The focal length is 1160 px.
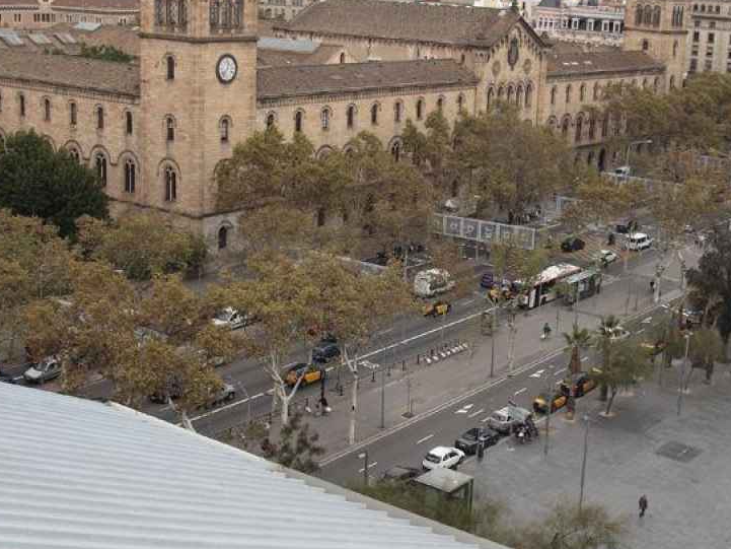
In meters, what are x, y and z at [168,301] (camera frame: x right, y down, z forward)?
(-7.60, 1.06, 45.64)

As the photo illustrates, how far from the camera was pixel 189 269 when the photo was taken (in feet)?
244

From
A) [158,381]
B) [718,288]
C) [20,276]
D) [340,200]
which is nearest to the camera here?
[158,381]

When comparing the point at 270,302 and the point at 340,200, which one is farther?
the point at 340,200

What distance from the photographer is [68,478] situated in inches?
706

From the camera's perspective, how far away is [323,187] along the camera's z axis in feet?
248

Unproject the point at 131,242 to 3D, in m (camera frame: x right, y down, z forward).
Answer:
(-12.19, -1.70, 61.53)

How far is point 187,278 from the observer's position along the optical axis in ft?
247

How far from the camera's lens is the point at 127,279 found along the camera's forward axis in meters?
56.2

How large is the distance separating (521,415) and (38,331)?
22.5 m

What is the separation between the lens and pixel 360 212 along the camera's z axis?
7805 cm

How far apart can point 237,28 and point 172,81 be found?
5.63 metres

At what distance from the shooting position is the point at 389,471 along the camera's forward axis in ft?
158

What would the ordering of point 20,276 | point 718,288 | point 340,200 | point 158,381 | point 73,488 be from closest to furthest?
point 73,488 → point 158,381 → point 20,276 → point 718,288 → point 340,200

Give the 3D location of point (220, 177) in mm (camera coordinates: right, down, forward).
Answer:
(-9491, -6423, 77181)

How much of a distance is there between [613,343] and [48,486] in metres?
43.2

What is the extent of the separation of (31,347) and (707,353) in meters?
33.2

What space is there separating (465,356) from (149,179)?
28.5m

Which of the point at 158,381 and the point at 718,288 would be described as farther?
the point at 718,288

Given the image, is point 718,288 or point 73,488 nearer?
point 73,488

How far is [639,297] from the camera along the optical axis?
77216 mm

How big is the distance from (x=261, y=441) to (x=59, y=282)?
48.9ft

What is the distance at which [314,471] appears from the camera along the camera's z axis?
1743 inches
